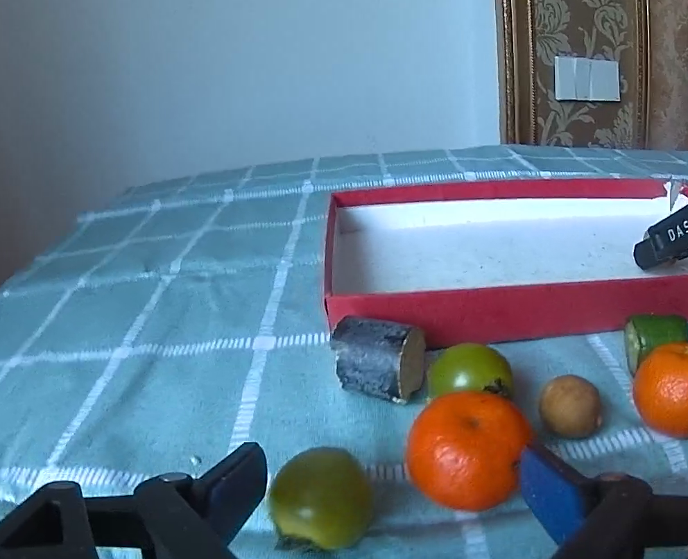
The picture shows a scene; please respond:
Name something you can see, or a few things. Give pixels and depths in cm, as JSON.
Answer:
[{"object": "green tomato", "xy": [321, 507], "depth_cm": 13.7}, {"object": "orange", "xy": [466, 450], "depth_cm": 15.4}, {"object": "checked teal cloth", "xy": [146, 330], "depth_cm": 31.2}, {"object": "brown fruit", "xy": [571, 405], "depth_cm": 18.1}]

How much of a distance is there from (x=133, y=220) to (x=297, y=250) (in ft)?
0.847

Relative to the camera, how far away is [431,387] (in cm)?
20.4

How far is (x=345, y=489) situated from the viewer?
142 mm

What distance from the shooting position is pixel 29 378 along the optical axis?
272 millimetres

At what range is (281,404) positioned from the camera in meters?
0.234

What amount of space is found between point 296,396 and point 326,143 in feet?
2.498

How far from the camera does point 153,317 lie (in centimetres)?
32.9

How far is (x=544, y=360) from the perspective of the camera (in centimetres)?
24.2

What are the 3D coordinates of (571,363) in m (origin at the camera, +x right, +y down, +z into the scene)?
(0.112, 0.041, 0.236)

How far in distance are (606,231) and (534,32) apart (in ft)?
2.144

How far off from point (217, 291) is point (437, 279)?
0.151 m

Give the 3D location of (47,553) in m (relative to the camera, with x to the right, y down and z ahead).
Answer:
(-0.047, 0.040, 0.061)

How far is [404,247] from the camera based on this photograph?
37.9 cm

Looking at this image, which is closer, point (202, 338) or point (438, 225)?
point (202, 338)

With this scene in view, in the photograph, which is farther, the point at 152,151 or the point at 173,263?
the point at 152,151

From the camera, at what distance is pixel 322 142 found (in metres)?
0.932

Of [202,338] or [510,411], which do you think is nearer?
[510,411]
